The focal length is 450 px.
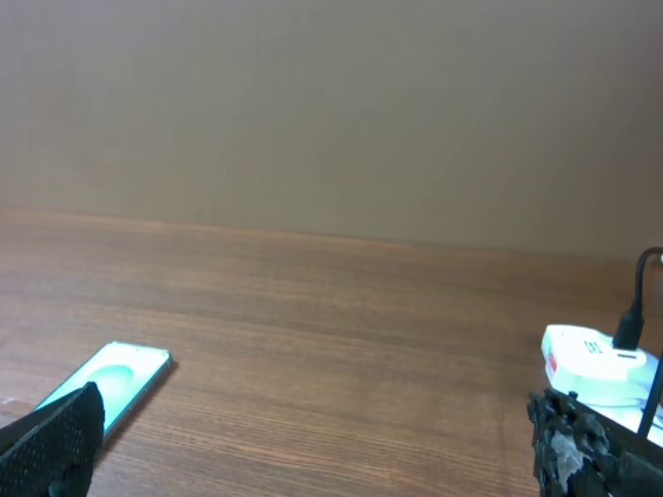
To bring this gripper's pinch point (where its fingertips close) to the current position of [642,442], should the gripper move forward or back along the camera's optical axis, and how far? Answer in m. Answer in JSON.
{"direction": "back", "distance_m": 0.024}

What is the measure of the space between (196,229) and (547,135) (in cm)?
48.7

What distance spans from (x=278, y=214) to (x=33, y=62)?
16.13 inches

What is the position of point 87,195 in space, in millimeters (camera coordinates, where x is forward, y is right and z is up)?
(699, -388, 84)

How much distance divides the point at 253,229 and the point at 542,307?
0.395m

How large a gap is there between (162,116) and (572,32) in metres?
0.521

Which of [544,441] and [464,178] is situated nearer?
[544,441]

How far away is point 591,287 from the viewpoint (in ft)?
1.716

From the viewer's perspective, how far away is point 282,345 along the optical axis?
416 millimetres

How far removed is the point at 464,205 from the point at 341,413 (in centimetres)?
35.8

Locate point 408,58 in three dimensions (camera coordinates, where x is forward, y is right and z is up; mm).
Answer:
(535, 91, 227)

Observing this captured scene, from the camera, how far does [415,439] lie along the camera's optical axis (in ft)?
1.055

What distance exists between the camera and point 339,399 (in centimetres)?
35.5

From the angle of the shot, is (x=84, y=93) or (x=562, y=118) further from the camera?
(x=84, y=93)

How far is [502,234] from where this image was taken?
0.607m

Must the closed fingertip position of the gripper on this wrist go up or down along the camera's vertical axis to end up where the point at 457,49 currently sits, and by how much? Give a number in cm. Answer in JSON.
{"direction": "up", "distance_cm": 26.6}

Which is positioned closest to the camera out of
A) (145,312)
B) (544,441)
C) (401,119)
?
(544,441)

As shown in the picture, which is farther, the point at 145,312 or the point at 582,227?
the point at 582,227

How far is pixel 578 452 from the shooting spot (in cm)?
8.1

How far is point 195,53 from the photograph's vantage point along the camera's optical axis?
0.576 m

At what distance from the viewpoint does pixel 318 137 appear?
23.40 inches

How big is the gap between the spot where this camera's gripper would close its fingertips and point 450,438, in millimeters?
266

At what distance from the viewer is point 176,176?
2.153 feet

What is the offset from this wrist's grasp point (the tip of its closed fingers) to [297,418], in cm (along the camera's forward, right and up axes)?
(24.1, -2.3, -9.4)

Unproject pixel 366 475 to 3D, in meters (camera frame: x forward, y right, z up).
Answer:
(0.294, 0.023, -0.149)

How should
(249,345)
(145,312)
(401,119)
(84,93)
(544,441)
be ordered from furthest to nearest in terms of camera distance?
(84,93)
(401,119)
(145,312)
(249,345)
(544,441)

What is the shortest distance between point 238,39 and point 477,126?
31.8cm
